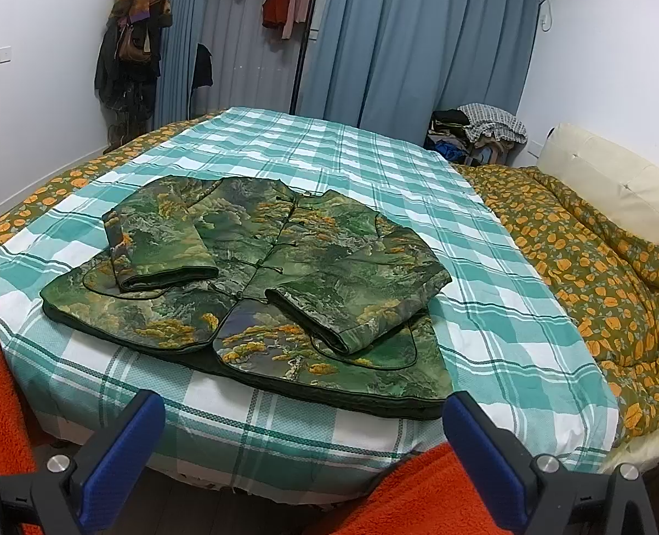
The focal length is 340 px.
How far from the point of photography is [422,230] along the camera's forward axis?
2.858 ft

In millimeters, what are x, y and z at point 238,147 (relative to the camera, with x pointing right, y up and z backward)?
(-319, 438, -1129)

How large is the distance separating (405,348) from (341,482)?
184mm

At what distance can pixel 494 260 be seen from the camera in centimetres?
80.2

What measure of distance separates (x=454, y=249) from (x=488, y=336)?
0.327 m

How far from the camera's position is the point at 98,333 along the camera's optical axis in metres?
0.308

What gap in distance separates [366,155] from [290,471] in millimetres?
1331

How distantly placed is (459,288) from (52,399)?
694 millimetres

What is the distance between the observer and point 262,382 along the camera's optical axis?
0.335m

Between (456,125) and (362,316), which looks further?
(456,125)

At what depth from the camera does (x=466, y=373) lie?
0.441m

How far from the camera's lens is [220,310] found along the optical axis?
38.6cm

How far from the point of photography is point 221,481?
0.339 m

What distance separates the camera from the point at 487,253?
32.62 inches

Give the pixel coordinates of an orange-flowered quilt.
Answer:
[599,264]

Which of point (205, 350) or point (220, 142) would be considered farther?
point (220, 142)

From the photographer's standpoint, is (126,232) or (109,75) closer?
(126,232)

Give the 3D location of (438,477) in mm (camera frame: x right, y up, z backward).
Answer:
(111, -202, -270)
